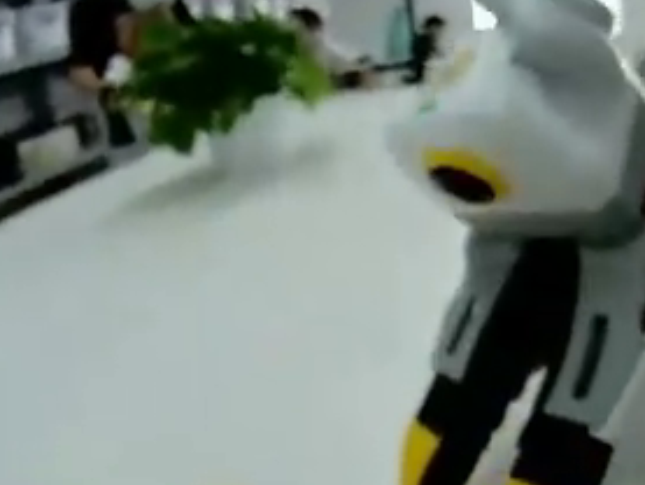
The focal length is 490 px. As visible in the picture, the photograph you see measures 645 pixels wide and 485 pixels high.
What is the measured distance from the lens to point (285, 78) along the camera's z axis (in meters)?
0.752

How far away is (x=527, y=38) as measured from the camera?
11.4 centimetres

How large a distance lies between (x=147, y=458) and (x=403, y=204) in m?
0.402

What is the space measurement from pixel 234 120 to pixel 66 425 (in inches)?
22.36

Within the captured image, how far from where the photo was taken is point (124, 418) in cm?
28.3

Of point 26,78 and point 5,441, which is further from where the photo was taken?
point 26,78

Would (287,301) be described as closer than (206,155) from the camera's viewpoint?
Yes

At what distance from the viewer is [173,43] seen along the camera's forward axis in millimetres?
750

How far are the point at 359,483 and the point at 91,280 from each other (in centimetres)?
41.4

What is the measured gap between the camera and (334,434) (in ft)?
0.808

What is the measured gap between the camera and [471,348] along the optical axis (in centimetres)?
17.6

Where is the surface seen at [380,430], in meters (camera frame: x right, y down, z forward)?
(0.029, 0.097, 0.244)

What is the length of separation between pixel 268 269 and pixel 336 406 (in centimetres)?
20.9

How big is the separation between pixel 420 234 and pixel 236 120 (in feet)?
1.355

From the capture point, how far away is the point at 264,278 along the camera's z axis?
442mm

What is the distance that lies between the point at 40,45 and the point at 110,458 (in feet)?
7.615

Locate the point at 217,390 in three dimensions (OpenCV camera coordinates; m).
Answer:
(-0.067, 0.092, 0.298)

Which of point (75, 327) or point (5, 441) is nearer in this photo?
point (5, 441)

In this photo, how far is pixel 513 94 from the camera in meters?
0.120

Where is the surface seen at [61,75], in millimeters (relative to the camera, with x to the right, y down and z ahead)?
(-1551, -994, 2543)

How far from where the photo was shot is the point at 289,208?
61.8 cm

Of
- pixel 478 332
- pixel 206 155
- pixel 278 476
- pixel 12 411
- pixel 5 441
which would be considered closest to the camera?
pixel 478 332

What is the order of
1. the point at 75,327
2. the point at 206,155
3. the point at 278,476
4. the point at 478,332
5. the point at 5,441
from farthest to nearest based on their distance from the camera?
the point at 206,155
the point at 75,327
the point at 5,441
the point at 278,476
the point at 478,332
